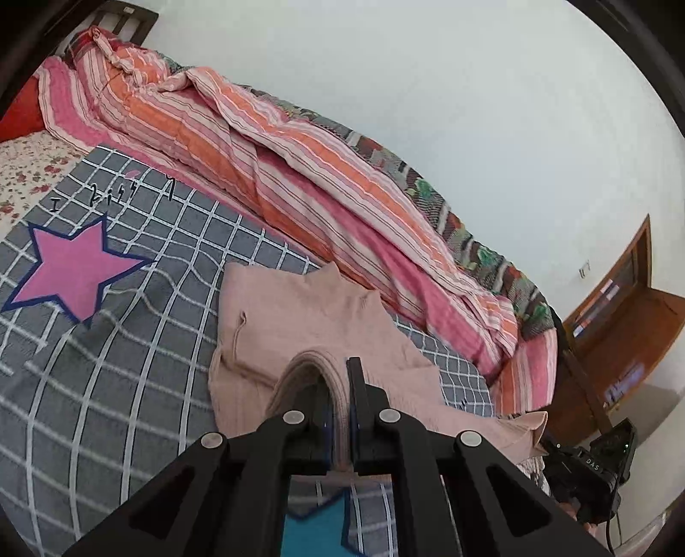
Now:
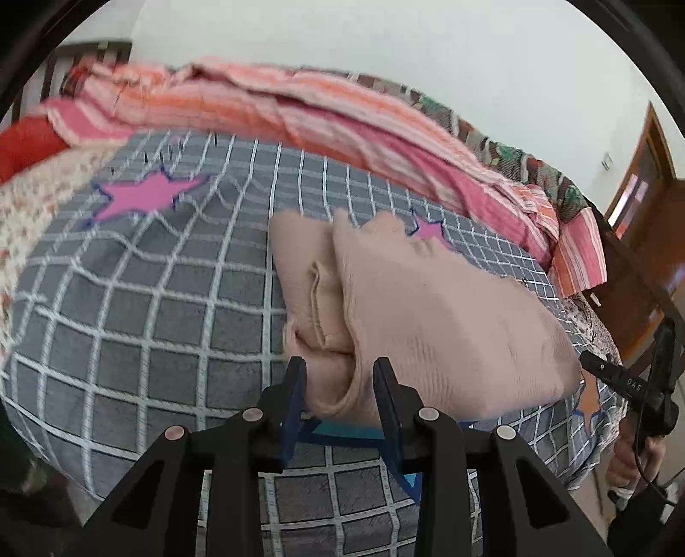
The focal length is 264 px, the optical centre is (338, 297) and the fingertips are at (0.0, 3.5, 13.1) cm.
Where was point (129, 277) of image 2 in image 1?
[45, 417]
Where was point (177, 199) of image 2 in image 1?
[101, 294]
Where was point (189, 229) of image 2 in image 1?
[106, 352]
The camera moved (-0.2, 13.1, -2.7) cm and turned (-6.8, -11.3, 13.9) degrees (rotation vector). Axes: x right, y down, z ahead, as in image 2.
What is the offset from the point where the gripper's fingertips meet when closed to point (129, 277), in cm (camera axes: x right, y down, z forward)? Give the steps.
In image 1: (45, 417)
Lens distortion: too large to triangulate
Estimated depth: about 15.5 cm
Right of the camera: about -16.1 cm
Down from the camera: about -1.6 cm
From the fingertips = (right, down, depth) - fingertips = (-16.1, -1.6, 15.5) - (0.0, 3.5, 13.1) = (-16.1, -5.1, 2.4) cm
Between the fingers? no
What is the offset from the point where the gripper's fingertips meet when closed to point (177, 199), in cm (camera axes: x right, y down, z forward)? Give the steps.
In image 1: (101, 294)
Lens distortion: too large to triangulate
Estimated depth: about 22.6 cm
Right of the camera: about -17.0 cm
Down from the camera: about -10.4 cm
From the fingertips = (right, down, depth) - fingertips = (-17.0, -10.4, 22.6) - (0.0, 3.5, 13.1) = (-17.0, -13.9, 9.5) cm
Between the fingers? no
